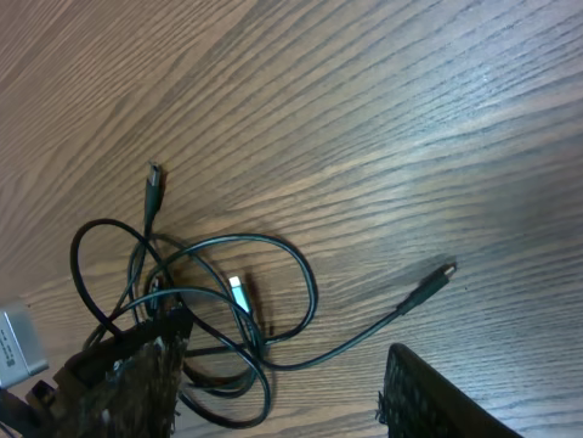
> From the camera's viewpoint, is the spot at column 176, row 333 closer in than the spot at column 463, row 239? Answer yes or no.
no
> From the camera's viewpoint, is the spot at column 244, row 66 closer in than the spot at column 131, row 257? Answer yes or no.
yes
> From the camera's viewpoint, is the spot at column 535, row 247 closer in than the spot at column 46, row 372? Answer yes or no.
yes
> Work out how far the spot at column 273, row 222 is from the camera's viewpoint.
The camera is 28.3 centimeters from the spot at column 273, row 222.
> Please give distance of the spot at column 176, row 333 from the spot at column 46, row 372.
Estimated: 31.0 centimeters.
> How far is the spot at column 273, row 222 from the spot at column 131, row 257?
Just about 15.3 centimeters.
